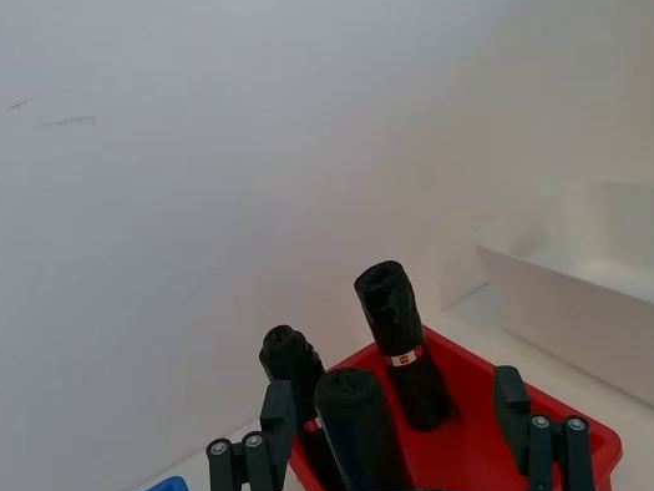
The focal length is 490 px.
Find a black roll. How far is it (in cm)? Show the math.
Location: (384, 288)
Edge pixels: (381, 355), (424, 338)
Size in pixels = sqrt((424 - 381)^2 + (355 - 338)^2) = 46 px
True size ≈ 3.9 cm
Distance = focal length * true size / size in pixels = 490 * 3.9 / 46 = 41.5 cm
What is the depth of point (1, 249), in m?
0.403
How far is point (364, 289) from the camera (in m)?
0.395
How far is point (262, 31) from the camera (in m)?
0.474
